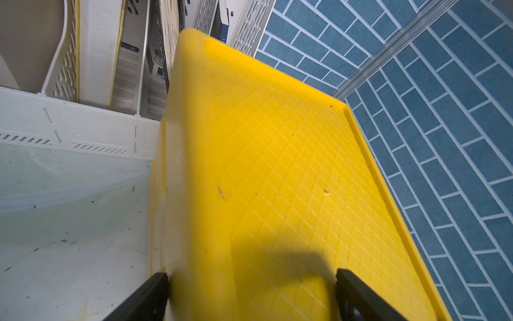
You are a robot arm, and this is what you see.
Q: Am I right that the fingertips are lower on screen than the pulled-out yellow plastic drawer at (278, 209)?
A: Yes
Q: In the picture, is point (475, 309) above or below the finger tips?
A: Below
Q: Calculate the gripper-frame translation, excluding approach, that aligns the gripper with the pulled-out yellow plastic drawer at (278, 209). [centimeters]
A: Right by 1.5 cm, up by 3.0 cm
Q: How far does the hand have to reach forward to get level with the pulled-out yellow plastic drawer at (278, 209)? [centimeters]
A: 1.3 cm
